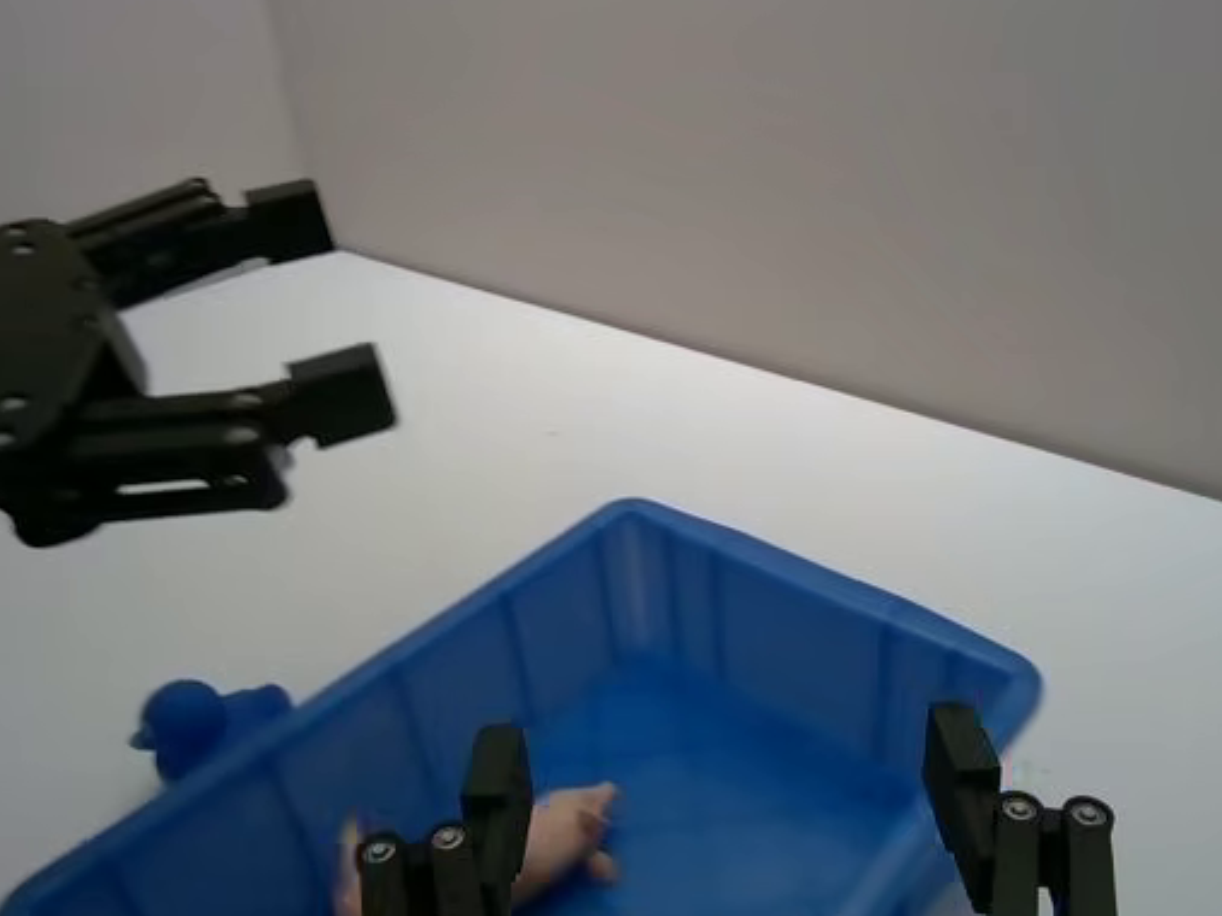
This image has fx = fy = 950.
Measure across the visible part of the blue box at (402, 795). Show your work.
Actual size ≈ 27.7 cm
Endpoints: (47, 869), (1031, 665)
Apparent size = √((1031 − 47)² + (869 − 665)²) = 1005 px
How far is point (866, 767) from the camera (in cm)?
34.6
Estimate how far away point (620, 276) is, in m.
0.686
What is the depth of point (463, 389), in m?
0.630
